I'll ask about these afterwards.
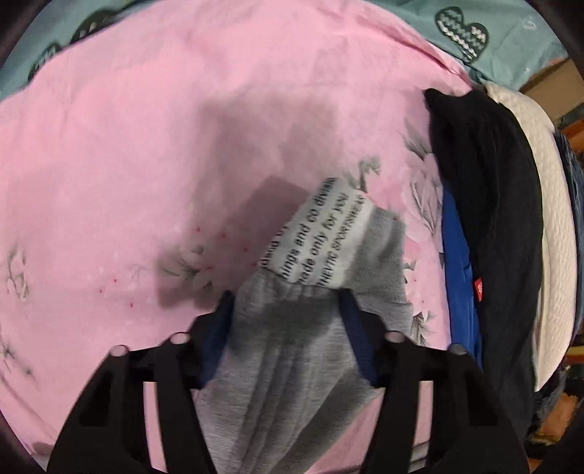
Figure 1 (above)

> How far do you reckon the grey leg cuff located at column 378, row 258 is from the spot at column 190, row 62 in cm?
17.3
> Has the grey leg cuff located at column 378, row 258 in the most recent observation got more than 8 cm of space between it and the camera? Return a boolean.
true
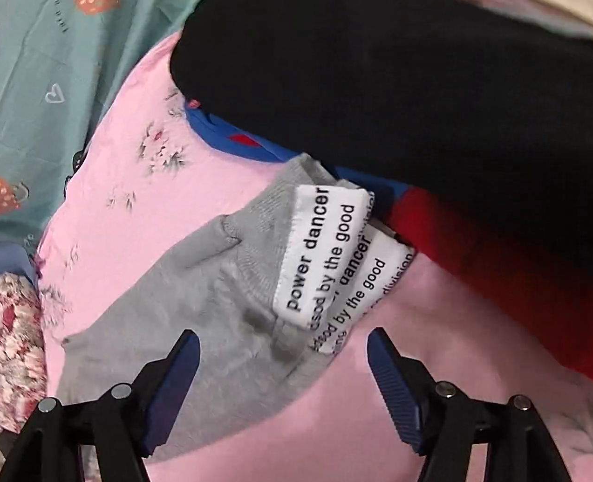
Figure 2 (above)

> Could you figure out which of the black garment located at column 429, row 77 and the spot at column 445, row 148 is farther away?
black garment located at column 429, row 77
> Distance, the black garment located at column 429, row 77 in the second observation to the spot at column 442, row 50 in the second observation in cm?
2.6
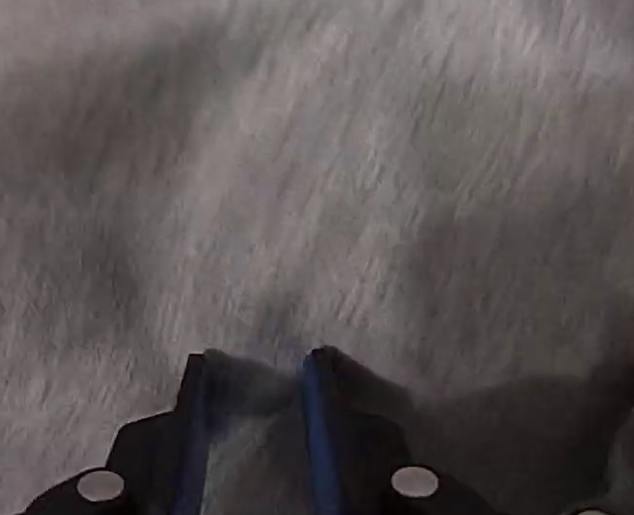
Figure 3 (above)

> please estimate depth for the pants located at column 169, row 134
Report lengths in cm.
12.8
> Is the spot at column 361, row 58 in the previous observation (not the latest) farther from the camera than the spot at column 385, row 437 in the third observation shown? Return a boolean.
true
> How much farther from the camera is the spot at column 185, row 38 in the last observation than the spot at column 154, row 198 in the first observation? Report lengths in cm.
2.4
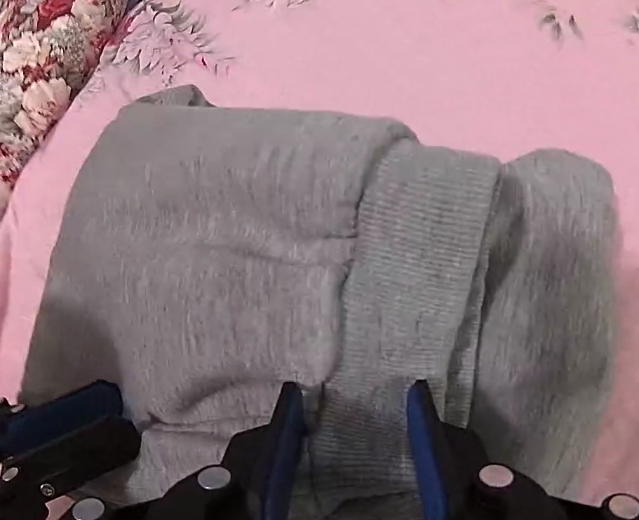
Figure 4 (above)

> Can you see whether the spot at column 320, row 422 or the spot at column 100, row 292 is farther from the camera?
spot at column 100, row 292
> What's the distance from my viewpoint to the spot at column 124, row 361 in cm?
14.8
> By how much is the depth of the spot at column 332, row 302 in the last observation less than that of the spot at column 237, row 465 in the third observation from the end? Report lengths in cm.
2.5
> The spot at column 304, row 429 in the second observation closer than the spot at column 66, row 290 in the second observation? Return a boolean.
true
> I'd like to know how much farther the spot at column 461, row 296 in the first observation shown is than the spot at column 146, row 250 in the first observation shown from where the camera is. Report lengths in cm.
4.7
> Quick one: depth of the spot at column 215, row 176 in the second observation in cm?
26.6
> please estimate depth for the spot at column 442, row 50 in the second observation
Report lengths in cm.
12.7
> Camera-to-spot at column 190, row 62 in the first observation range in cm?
10.5
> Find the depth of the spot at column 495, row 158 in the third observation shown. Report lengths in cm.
11.6
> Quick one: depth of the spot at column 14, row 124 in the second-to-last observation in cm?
12.4
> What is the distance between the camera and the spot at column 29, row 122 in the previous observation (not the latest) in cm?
12.5
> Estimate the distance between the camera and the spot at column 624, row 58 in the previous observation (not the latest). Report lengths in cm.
11.4
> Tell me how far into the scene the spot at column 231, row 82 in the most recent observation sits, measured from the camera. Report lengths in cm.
32.8
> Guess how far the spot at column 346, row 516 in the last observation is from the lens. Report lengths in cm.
10.3
